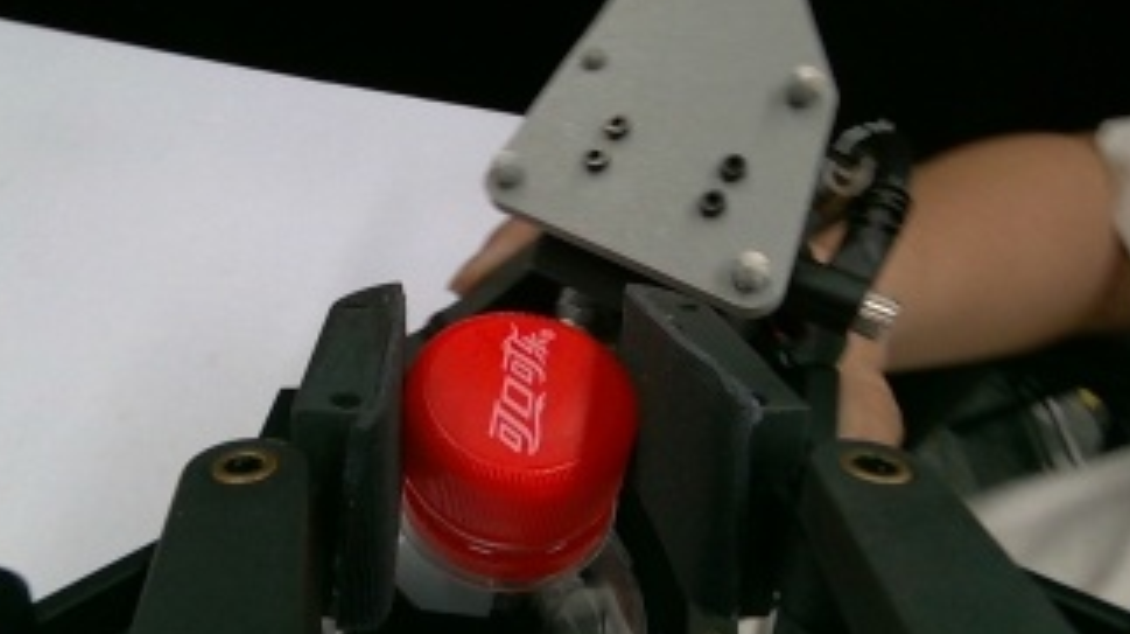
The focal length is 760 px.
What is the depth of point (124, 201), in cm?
41.6
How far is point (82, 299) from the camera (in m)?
0.37
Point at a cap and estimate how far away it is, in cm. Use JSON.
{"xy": [516, 425], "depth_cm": 9.5}
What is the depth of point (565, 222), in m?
0.13
